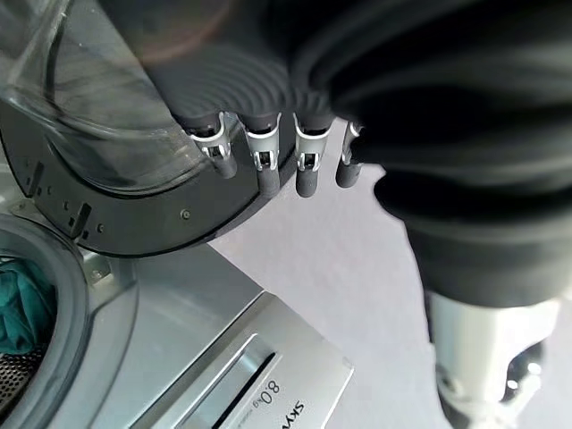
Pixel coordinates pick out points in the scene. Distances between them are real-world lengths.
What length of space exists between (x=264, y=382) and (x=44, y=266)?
0.26 metres

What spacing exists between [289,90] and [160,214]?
0.713 ft

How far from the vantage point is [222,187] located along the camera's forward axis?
23.8cm

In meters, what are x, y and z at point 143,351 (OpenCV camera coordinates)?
(-0.135, 0.110, 0.255)

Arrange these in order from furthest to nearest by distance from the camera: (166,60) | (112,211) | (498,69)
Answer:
1. (112,211)
2. (166,60)
3. (498,69)

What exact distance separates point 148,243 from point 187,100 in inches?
8.12

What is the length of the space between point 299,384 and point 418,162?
269 mm

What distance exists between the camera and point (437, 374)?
85mm

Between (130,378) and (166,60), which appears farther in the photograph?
(130,378)

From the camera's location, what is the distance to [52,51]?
8.84 inches

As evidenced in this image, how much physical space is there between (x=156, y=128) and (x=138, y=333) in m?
0.19

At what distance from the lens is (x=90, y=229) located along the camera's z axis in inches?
11.34

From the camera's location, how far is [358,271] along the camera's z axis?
0.87 meters

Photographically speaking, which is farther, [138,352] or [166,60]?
[138,352]

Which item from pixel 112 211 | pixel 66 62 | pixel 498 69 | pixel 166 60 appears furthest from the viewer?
pixel 112 211

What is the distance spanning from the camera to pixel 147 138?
0.824 ft

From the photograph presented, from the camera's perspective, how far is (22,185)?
322 millimetres

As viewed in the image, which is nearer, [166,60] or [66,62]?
[166,60]

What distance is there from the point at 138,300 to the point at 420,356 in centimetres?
77.8

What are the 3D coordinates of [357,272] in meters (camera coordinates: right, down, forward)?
(0.201, 0.128, 0.866)

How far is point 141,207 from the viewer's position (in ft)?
0.87

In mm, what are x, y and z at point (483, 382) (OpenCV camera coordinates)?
(50, 39, 73)

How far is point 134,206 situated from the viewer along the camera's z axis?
0.27m
